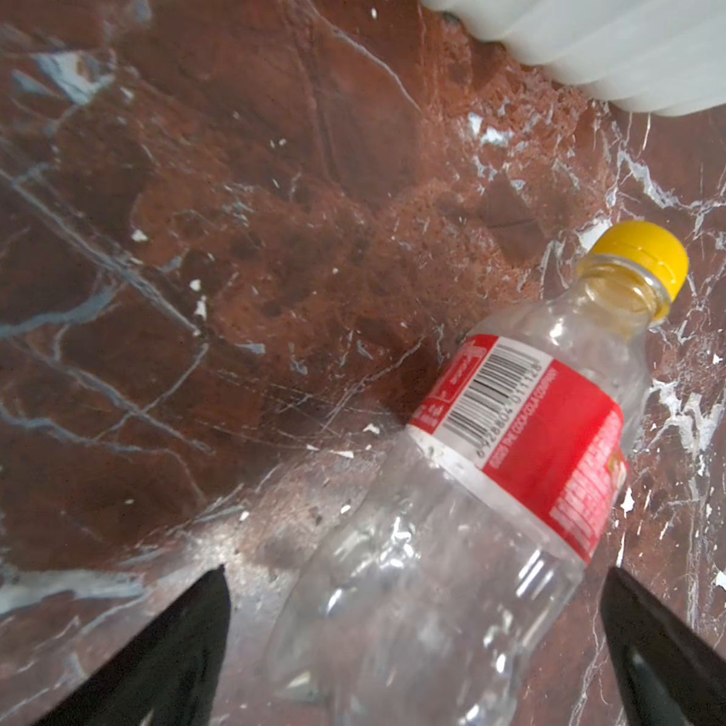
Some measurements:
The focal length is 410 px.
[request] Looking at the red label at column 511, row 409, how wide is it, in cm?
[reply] 3 cm.
